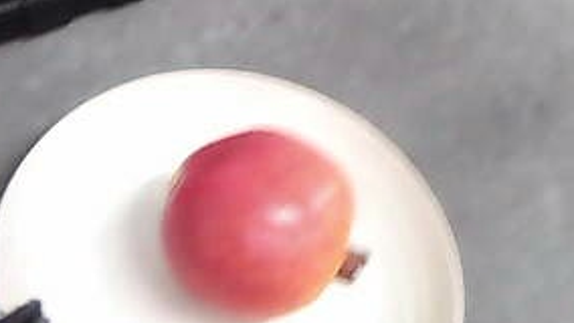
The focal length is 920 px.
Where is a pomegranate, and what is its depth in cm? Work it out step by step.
Position in the image: (259, 202)
Opposite edges: (169, 254), (353, 192)
Size in pixels = √((353 − 169)² + (254 − 192)²) = 194 px
True size ≈ 8.3 cm
Distance = focal length × true size / size in pixels = 920 × 8.3 / 194 = 39.4 cm
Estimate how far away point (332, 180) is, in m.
0.394
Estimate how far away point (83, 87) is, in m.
0.459
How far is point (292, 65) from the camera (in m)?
0.515
